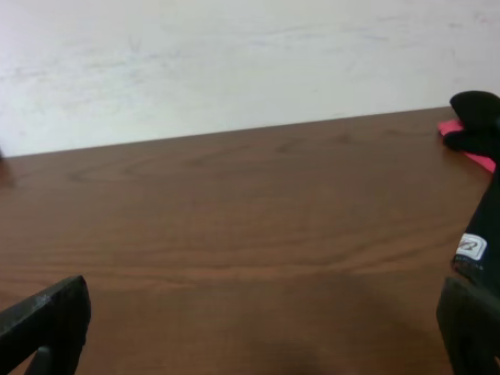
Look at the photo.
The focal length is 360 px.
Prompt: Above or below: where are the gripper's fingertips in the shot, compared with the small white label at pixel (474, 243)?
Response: Below.

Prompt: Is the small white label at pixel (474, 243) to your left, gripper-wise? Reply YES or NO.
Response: NO.

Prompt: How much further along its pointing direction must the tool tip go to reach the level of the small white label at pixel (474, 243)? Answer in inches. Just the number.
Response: 7.6

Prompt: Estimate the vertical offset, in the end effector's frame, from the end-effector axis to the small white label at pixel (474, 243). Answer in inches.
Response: down: 4.6

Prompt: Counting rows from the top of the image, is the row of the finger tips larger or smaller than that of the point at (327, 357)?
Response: Smaller.

